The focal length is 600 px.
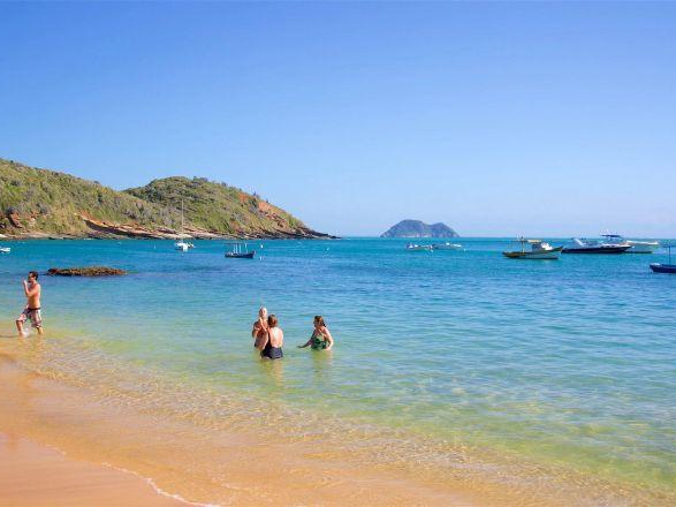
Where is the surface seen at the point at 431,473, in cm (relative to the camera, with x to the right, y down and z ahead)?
(123, 289, 797)

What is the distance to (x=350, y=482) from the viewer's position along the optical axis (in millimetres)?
7491

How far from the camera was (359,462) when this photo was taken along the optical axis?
826 cm

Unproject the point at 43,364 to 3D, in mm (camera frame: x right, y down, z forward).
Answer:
(-7166, 2704, 14737)

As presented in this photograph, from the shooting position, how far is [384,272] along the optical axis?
60666 mm

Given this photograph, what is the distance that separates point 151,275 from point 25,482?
4355 cm

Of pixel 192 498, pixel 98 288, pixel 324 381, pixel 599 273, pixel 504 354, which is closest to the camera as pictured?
pixel 192 498

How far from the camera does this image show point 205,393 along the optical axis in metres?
12.1

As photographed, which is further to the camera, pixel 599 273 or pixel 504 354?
pixel 599 273

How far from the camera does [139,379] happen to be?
13231 mm

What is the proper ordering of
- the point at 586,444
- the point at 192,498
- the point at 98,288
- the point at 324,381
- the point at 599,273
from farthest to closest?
the point at 599,273
the point at 98,288
the point at 324,381
the point at 586,444
the point at 192,498

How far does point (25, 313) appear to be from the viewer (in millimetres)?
19266

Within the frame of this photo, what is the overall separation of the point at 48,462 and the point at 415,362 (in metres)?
9.30

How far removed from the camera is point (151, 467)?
7.73m

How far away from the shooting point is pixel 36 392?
11864 mm

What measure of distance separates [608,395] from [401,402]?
416 cm

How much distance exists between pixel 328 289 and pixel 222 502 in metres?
32.3

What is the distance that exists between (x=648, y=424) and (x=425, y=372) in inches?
198

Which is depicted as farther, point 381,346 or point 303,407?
point 381,346

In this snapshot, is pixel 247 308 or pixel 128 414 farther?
pixel 247 308

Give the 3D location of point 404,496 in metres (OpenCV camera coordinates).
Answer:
(0.78, 2.85, 7.10)

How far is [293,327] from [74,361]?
26.6ft

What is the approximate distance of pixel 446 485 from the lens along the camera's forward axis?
24.7 feet
